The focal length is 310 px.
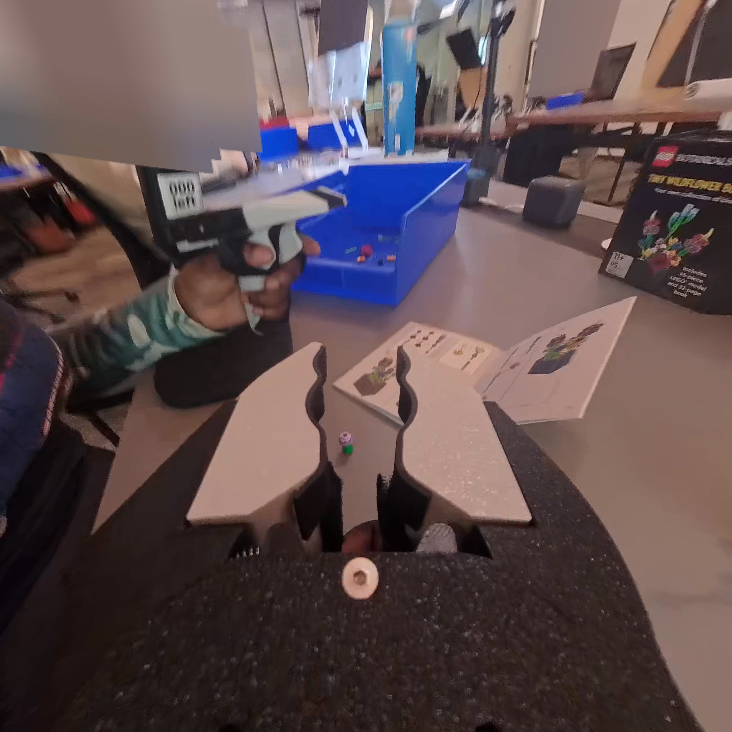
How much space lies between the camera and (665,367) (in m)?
0.25

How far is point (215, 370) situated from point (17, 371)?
4.68 inches

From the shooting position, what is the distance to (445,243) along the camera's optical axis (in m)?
0.48

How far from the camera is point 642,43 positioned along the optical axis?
130.33 inches

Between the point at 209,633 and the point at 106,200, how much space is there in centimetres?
115.2

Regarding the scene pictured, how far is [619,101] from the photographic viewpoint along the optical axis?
1.85 metres

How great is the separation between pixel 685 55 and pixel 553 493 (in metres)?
0.54

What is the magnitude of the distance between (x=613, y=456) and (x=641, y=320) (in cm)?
17.9

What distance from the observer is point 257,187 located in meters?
0.85

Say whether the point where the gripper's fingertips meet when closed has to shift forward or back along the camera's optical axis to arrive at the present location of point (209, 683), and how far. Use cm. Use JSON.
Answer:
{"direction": "back", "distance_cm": 10.5}

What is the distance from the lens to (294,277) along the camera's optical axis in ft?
0.90

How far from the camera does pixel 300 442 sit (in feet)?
0.26

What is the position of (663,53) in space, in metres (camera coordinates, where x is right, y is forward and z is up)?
(0.335, 0.346, 0.351)

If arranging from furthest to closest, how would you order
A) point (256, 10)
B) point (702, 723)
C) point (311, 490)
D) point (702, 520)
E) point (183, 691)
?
point (256, 10), point (702, 520), point (702, 723), point (311, 490), point (183, 691)

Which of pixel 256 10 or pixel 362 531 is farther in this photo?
pixel 256 10

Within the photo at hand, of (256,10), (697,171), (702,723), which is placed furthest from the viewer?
(256,10)

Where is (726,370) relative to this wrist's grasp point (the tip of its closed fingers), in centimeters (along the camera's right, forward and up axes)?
(28.1, 9.4, -1.1)

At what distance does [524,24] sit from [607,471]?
21.405ft

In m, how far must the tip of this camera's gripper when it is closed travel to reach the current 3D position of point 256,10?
7.05

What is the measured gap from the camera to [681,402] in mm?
220

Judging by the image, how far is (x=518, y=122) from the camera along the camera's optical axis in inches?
76.94

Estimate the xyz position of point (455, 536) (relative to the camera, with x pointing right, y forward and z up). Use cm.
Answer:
(1.9, 6.5, -3.6)

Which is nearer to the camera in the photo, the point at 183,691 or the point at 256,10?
the point at 183,691

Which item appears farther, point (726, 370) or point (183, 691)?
point (726, 370)

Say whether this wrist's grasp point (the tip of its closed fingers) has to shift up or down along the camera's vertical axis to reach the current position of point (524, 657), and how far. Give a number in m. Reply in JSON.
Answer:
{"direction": "down", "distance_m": 0.048}

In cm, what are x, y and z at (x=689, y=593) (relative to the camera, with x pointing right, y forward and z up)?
(14.8, 14.0, -10.4)

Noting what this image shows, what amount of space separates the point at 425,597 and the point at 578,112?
91.09 inches
